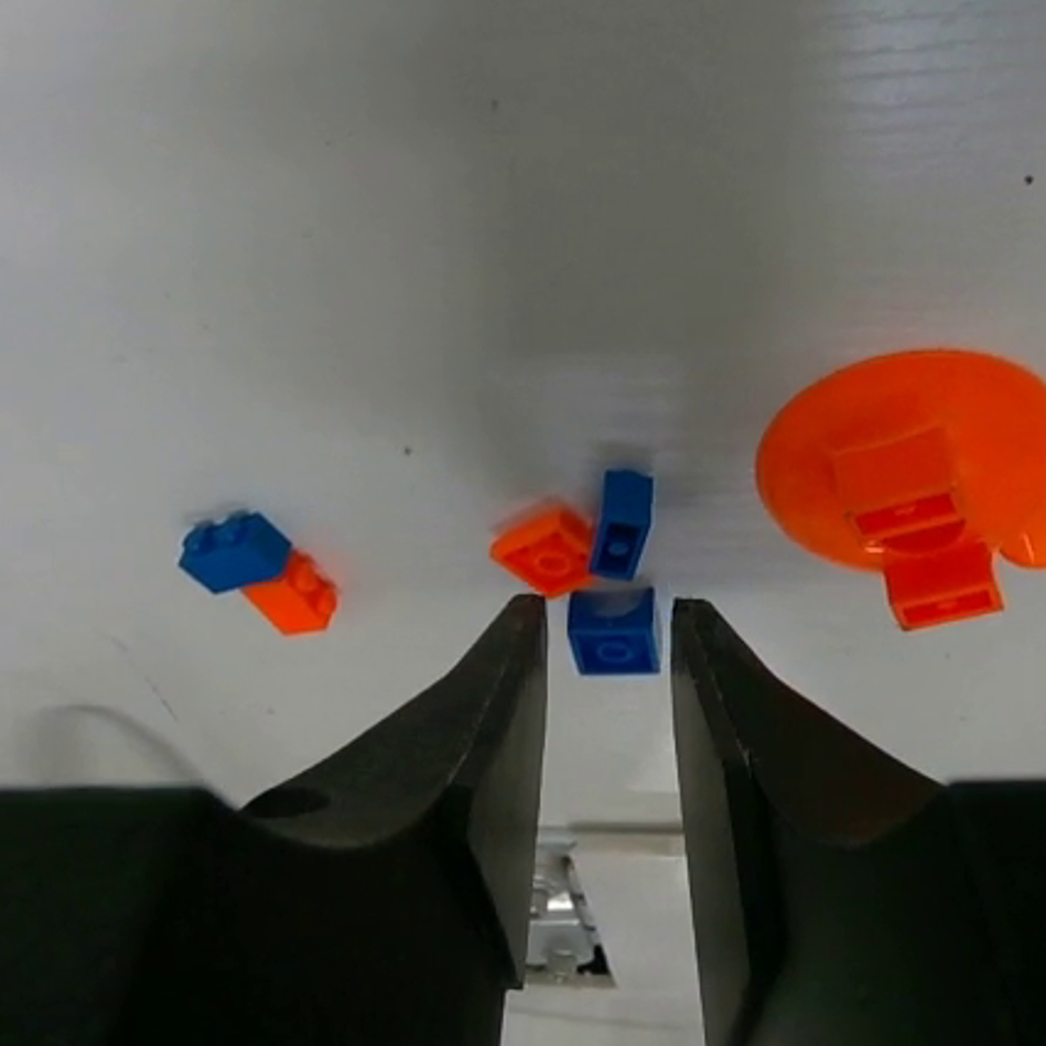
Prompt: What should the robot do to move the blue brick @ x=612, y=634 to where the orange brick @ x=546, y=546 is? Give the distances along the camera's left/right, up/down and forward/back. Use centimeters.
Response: Left 1.1cm / up 1.7cm / back 1.1cm.

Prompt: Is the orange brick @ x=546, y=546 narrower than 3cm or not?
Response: Yes.

